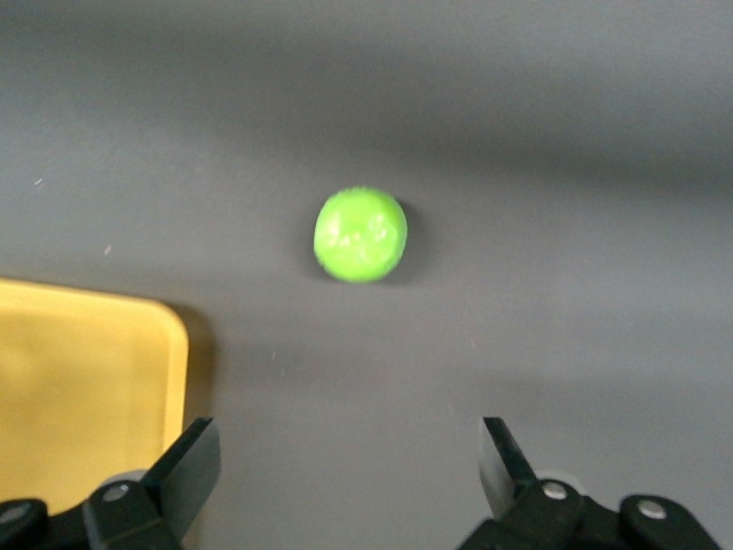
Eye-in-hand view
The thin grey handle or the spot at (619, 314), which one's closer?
not in this picture
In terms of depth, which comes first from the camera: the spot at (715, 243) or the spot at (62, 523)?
the spot at (62, 523)
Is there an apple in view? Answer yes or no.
yes
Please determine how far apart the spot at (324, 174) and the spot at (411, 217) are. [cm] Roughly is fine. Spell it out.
eight centimetres
